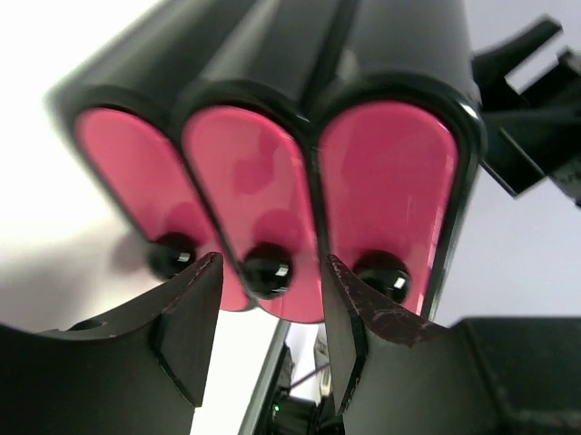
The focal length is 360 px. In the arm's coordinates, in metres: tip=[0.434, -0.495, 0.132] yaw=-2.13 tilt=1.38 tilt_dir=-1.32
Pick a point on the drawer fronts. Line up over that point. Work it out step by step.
Drawer fronts: at (385, 180)
Spot straight below the gripper: (70, 248)
Gap right in the picture ≈ 0.008 m
Gap up in the picture ≈ 0.033 m
Picture right, in the arm's axes = (cos(yaw), sin(yaw)) = (cos(-2.13), sin(-2.13)) = (-0.531, -0.848)
Picture up, in the arm's axes = (-sin(yaw), cos(yaw)) = (0.848, -0.531)
Move = gap right * picture right + gap up * picture up = 0.008 * (-0.531, -0.848) + 0.033 * (0.848, -0.531) = (0.024, -0.024) m
Goal = tip + move = (0.434, -0.495) + (0.024, -0.024) = (0.458, -0.519) m
Length of the move = sqrt(0.024^2 + (-0.024)^2) = 0.034 m
Already lined up (within 0.02 m)? 0.034 >= 0.02, so no
